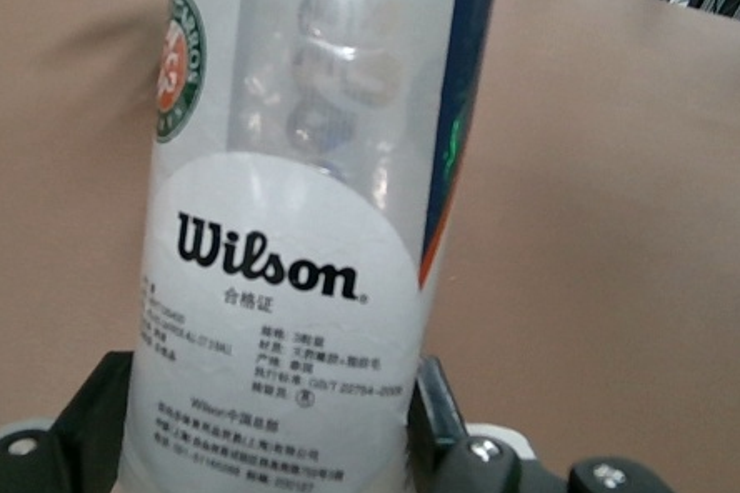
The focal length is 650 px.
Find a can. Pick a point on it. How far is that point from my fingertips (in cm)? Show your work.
Where the fingertips would meet: pixel (271, 408), depth ≈ 16.4 cm
Can: pixel (307, 190), depth ≈ 11.0 cm
Ahead = object depth - fingertip depth = 11.0 - 16.4 = -5.4 cm
Right of the fingertips ≈ 1.0 cm
Down from the fingertips ≈ -5.8 cm
Straight-line distance = √(ahead² + right² + down²) = √((-5.4)² + 1.0² + (-5.8)²) = 8.0 cm
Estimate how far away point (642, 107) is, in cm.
68.1
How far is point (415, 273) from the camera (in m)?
0.12
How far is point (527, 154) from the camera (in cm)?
53.3
